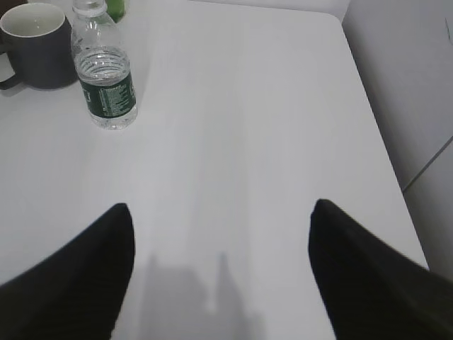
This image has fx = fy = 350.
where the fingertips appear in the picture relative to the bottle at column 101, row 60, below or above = below
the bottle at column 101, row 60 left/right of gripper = left
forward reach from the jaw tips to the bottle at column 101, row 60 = 0.309 meters
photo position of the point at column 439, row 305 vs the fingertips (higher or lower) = lower
